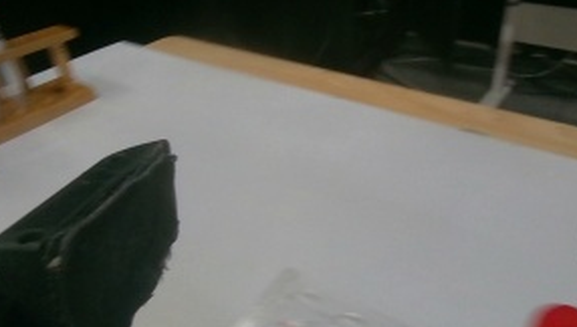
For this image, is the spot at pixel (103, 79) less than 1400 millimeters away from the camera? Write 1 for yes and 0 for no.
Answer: 1
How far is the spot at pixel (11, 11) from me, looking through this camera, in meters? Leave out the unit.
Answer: 1.199
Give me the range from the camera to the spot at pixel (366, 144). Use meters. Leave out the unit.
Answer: 0.423
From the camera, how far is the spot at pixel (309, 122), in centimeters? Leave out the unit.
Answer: 46.7
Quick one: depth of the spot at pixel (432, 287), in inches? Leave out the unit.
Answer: 11.2
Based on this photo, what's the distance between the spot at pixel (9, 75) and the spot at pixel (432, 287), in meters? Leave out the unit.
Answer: 0.464
